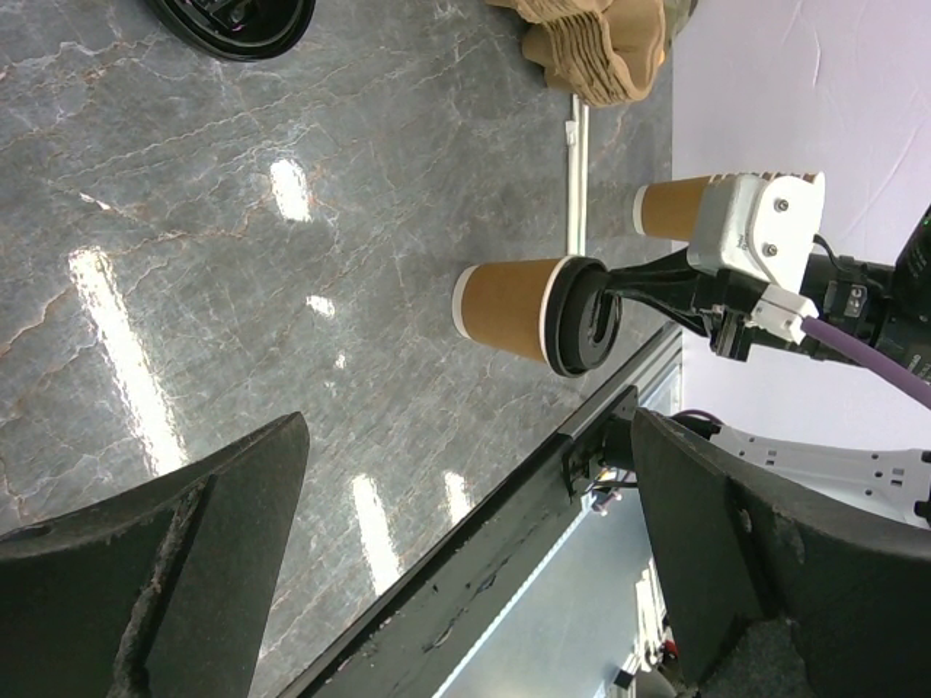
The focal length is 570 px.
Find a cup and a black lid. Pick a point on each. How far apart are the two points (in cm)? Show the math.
Cup: at (544, 311), depth ≈ 38.9 cm
Black lid: at (237, 29), depth ≈ 26.6 cm
Offset in the image plane ≈ 20.2 cm
Depth offset = 38.9 - 26.6 = 12.3 cm
Distance = sqrt(offset in the image plane^2 + depth offset^2) = sqrt(20.2^2 + 12.3^2) = 23.7 cm
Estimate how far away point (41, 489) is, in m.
0.248
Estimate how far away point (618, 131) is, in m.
0.654
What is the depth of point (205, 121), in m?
0.281
